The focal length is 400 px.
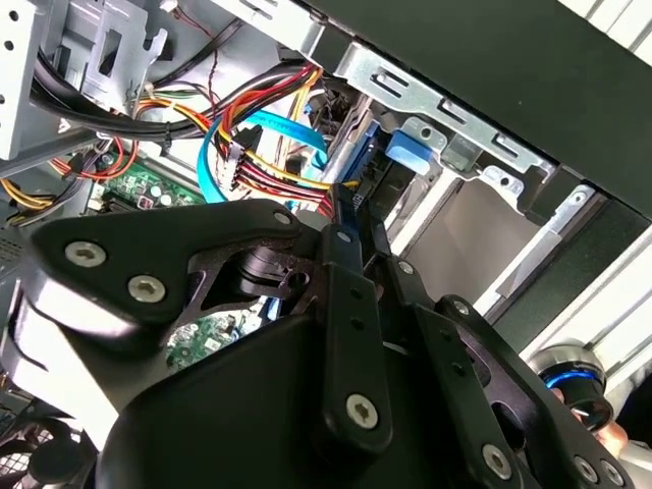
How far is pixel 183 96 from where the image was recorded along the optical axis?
0.28 meters

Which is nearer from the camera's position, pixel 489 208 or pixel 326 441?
pixel 326 441

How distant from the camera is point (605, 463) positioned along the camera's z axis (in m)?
0.09

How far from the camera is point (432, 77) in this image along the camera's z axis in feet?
0.42

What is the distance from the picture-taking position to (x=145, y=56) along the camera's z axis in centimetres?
23.9

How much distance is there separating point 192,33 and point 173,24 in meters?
0.01

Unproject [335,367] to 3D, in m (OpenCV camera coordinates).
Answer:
(0.002, 0.022, 0.070)

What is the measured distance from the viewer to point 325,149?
21.8 cm

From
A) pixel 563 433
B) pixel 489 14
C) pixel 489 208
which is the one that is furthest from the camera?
pixel 489 208

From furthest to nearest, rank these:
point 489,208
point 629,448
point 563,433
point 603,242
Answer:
1. point 629,448
2. point 489,208
3. point 603,242
4. point 563,433

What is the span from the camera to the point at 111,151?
31.2 cm

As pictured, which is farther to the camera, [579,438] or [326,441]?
[579,438]

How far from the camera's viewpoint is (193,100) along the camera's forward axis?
293 mm

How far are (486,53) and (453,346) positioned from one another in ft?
0.29

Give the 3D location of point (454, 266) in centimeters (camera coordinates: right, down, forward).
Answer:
(8.2, 1.5, 25.2)

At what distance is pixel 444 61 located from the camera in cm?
12.4

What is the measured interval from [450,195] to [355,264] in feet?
0.76

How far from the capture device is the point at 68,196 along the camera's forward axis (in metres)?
0.32

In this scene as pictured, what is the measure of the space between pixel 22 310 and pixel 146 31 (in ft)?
0.72

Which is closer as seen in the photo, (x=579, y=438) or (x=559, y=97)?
(x=579, y=438)

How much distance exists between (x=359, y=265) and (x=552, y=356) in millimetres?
354

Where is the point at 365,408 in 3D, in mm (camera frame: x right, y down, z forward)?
(7, 27, 66)

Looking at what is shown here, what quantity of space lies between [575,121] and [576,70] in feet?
0.05
